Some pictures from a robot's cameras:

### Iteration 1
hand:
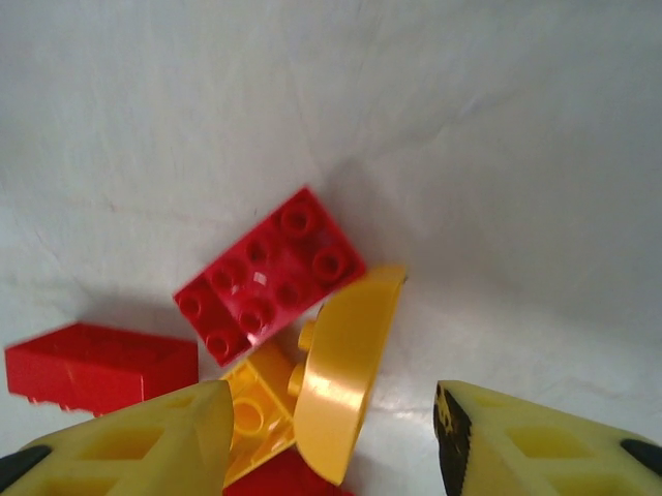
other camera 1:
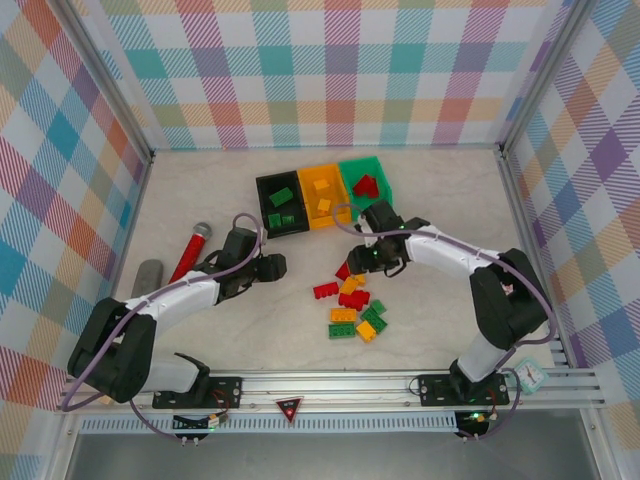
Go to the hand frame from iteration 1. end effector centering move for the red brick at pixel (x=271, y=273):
Left: 1.9 centimetres; up: 0.9 centimetres.
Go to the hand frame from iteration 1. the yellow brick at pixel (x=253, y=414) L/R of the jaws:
Left.

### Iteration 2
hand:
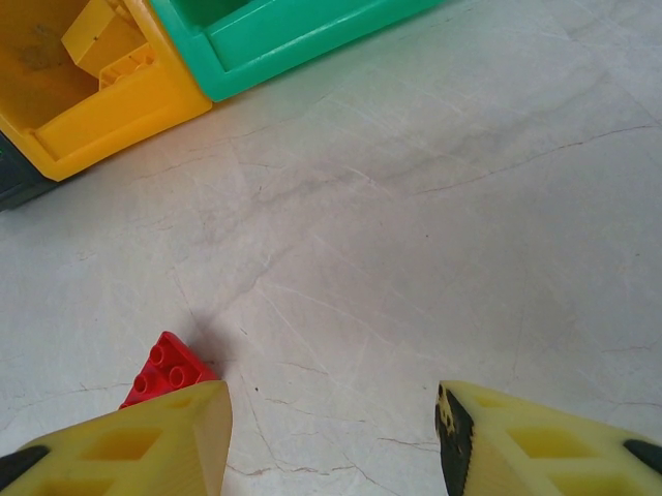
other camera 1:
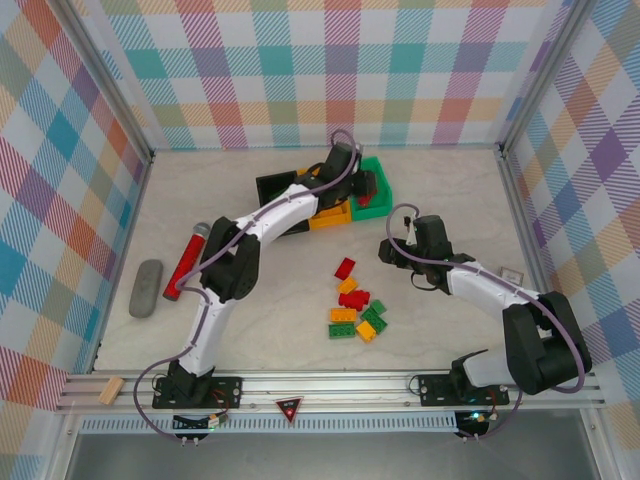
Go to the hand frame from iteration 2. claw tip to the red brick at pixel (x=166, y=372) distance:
12.0 centimetres.
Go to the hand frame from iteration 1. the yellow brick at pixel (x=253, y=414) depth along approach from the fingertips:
3.1 centimetres.
